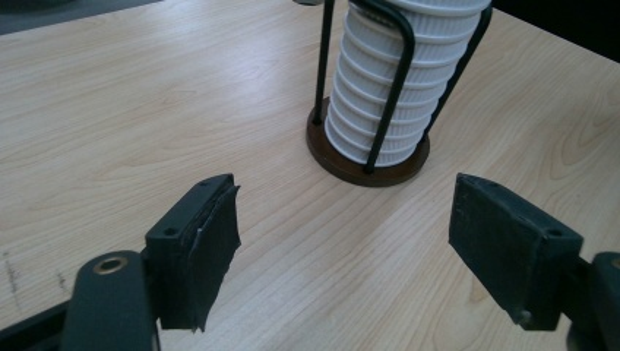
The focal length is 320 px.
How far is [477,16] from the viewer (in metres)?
0.172

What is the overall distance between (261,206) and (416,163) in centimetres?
12.9

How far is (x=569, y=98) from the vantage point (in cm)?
36.1

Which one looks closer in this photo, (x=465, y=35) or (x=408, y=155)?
(x=465, y=35)

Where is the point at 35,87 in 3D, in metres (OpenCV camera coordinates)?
(-0.247, -0.080, 0.283)

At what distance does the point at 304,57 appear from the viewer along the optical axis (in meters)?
0.355

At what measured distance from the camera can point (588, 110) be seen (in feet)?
1.147

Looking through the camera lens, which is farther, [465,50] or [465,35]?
[465,50]

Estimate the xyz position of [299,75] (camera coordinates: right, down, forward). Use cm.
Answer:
(-1.2, -10.6, 33.4)

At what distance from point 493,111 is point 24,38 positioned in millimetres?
494

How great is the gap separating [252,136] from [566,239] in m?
0.236

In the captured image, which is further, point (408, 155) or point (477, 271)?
point (408, 155)

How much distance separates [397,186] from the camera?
255mm

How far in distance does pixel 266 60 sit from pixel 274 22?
0.285 feet

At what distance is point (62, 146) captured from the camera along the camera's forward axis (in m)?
0.245

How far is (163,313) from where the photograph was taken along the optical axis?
0.070m

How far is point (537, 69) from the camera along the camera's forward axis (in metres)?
0.394

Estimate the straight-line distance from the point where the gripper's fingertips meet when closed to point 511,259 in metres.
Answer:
0.056

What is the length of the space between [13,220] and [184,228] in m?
0.215

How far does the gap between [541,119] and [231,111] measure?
1.043 feet

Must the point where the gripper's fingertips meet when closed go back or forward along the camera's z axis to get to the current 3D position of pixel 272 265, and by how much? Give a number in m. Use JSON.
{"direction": "forward", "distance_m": 0.091}

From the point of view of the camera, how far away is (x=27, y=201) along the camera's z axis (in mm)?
214

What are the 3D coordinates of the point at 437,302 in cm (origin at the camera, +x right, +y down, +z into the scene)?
(8.1, 8.0, 20.0)

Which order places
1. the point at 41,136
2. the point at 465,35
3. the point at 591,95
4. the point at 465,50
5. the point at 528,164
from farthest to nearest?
the point at 591,95, the point at 528,164, the point at 41,136, the point at 465,50, the point at 465,35

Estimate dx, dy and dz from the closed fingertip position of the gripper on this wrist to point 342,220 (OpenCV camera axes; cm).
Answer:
(1.4, 2.5, 11.7)

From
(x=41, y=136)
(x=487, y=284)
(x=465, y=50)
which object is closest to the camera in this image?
(x=487, y=284)

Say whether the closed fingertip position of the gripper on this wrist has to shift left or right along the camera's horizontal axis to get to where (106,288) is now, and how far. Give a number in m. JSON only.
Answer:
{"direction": "left", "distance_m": 0.046}
